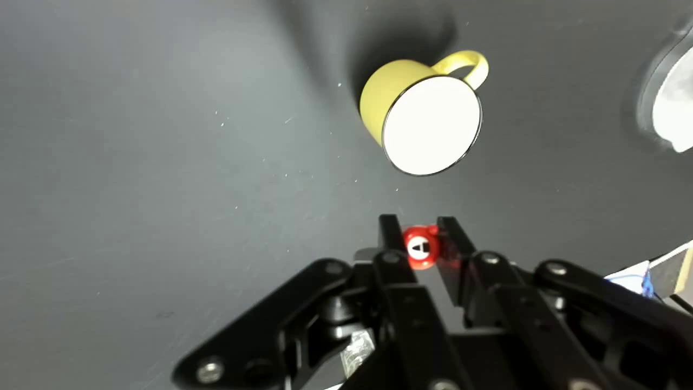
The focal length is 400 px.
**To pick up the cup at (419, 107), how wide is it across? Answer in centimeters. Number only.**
10.8

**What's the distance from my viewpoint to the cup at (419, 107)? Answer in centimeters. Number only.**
33.8

